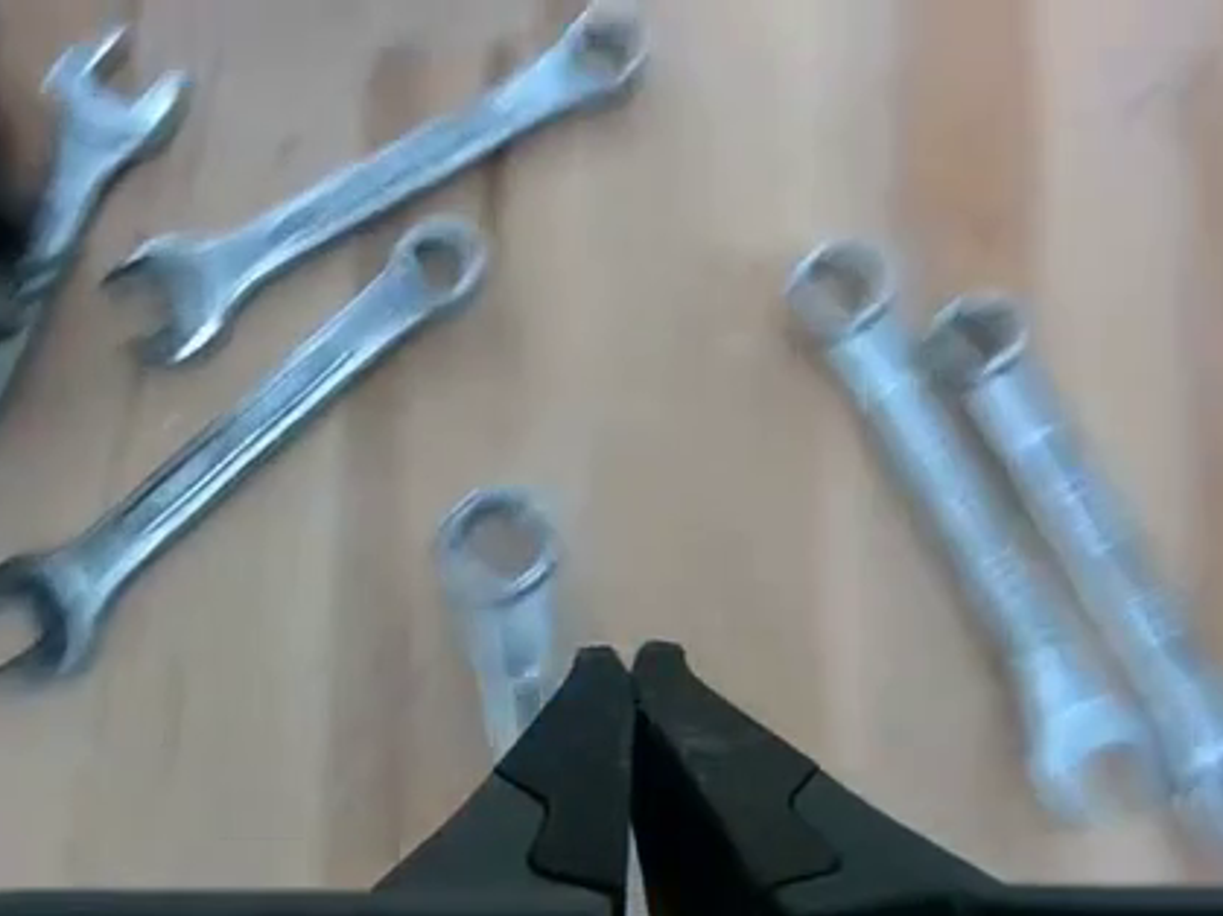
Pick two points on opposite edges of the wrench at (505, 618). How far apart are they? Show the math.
Physical size ≈ 1.7 cm
Endpoints: (458, 629), (555, 607)
Size in pixels = √((555 − 458)² + (629 − 607)²) = 99 px
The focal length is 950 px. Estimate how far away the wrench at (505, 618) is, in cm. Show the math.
Distance = focal length × physical size ÷ size in pixels = 950 × 1.7 ÷ 99 = 16.3 cm
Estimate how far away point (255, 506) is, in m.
0.165
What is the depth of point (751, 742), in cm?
8.0
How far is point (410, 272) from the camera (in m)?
0.172
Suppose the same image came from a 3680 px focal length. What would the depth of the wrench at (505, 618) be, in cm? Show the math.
Distance = focal length × physical size ÷ size in pixels = 3680 × 1.7 ÷ 99 = 63.2 cm
